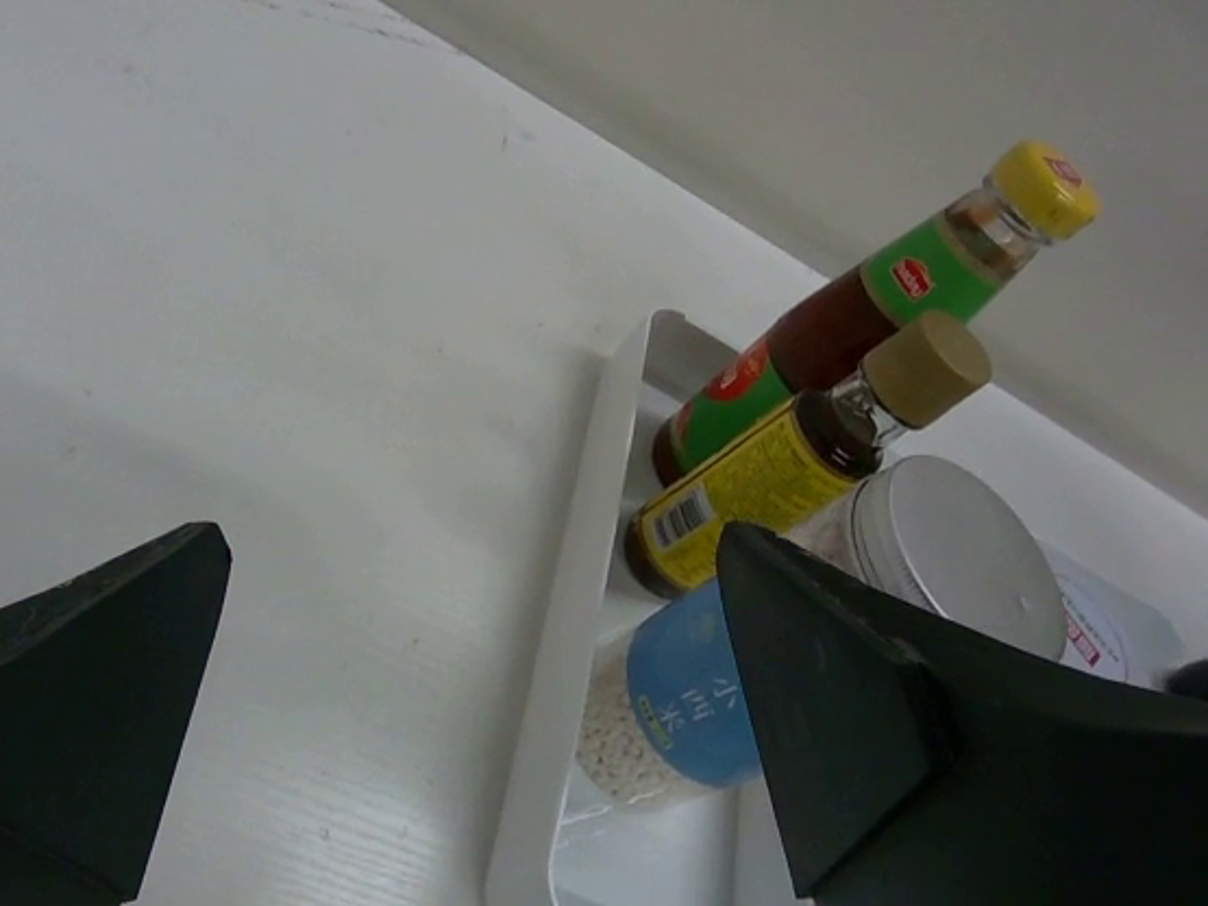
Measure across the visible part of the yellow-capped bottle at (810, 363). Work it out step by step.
True size ≈ 18.9 cm
Edge pixels: (658, 475), (1077, 170)
Apparent size = √((1077 − 658)² + (475 − 170)²) = 518 px
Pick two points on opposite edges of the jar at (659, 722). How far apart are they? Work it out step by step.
True size ≈ 5.8 cm
Edge pixels: (636, 627), (678, 801)
Apparent size = √((678 − 636)² + (801 − 627)²) = 179 px
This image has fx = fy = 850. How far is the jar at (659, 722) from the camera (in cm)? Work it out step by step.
Depth = focal length × true size ÷ apparent size = 850 × 5.8 ÷ 179 = 27.5 cm
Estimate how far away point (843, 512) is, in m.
0.210
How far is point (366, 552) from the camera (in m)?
0.304
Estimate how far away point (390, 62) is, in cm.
47.7
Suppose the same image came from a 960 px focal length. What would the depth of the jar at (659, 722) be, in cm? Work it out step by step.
Depth = focal length × true size ÷ apparent size = 960 × 5.8 ÷ 179 = 31.1 cm
